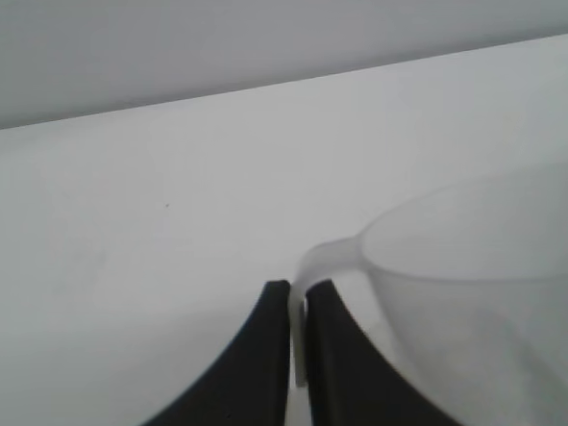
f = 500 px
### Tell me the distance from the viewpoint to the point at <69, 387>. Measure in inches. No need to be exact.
Close to 7 in.

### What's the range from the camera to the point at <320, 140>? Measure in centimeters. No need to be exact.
Depth: 28 cm.

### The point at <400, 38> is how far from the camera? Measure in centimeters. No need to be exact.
Depth: 34 cm.

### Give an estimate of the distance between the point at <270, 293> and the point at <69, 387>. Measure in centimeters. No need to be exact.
Estimated: 11 cm.

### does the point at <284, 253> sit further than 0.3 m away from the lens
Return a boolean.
false

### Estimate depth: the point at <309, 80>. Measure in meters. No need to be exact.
0.34 m, roughly.

